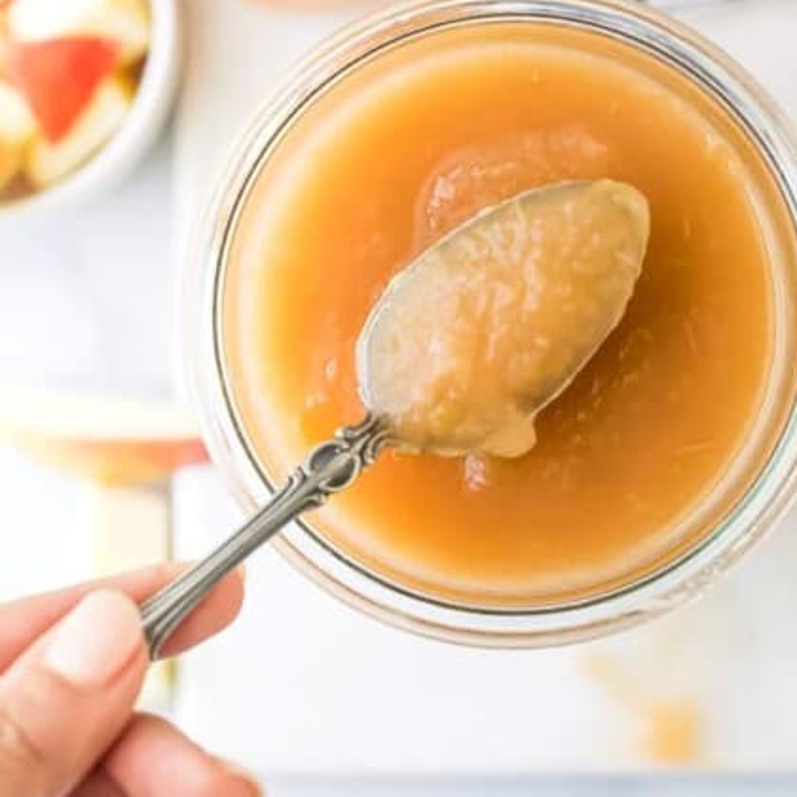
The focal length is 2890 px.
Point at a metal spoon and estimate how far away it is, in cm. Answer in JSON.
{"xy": [460, 352], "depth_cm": 41.6}
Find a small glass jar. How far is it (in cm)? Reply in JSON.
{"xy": [796, 285], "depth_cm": 44.4}
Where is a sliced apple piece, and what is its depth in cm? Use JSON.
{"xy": [84, 6], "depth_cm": 50.3}
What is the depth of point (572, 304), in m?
0.418
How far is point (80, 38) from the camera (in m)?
0.500
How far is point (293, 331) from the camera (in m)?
0.442
